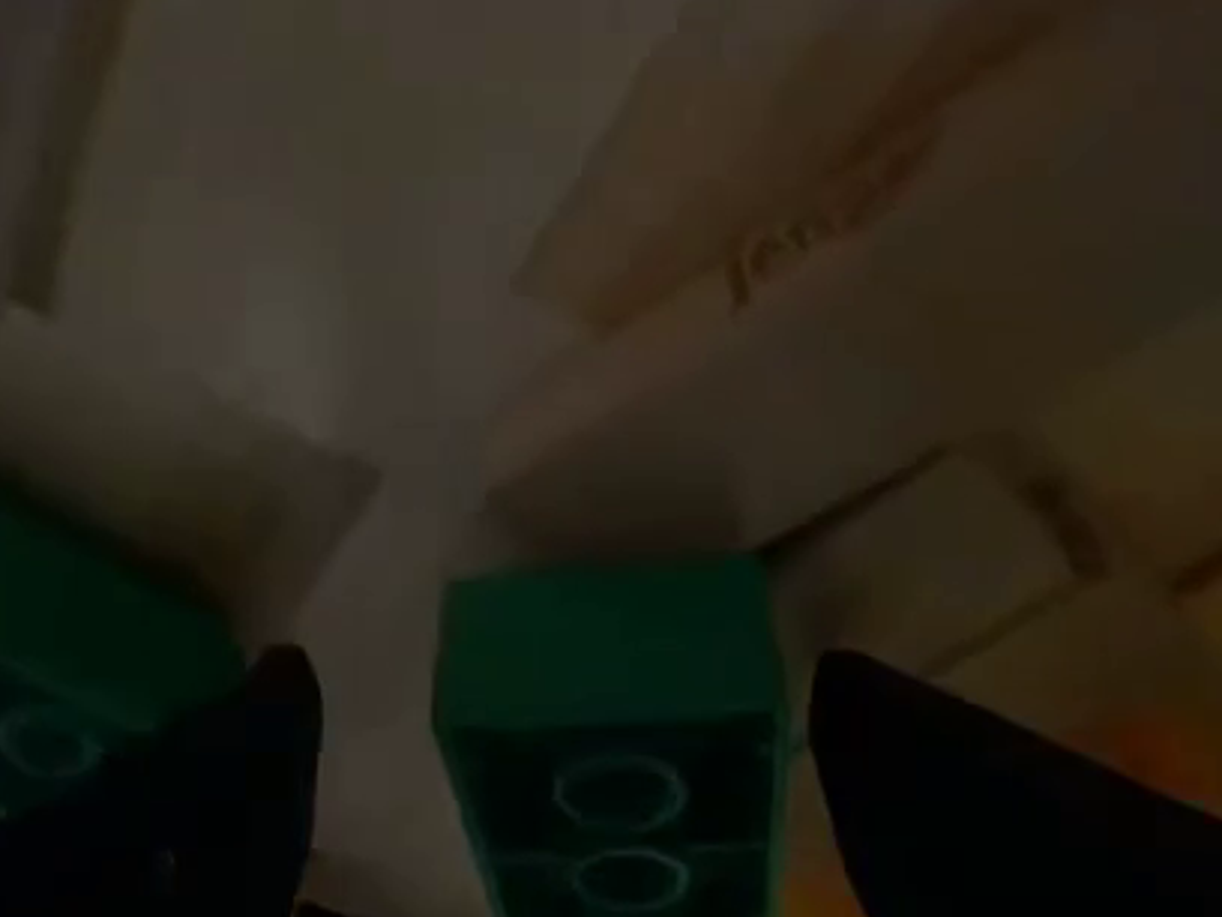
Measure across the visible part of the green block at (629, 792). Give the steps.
True size ~ 3.2 cm
Opposite edges: (459, 800), (783, 786)
Size in the image = sqrt((783 - 459)**2 + (800 - 786)**2) = 324 px
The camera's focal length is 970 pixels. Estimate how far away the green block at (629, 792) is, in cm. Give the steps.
Depth = focal length * true size / size in the image = 970 * 3.2 / 324 = 9.6 cm
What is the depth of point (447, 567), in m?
0.126
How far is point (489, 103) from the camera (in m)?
0.088
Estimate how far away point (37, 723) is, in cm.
11.4
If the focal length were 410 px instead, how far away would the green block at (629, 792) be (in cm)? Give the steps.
Depth = focal length * true size / size in the image = 410 * 3.2 / 324 = 4.0 cm
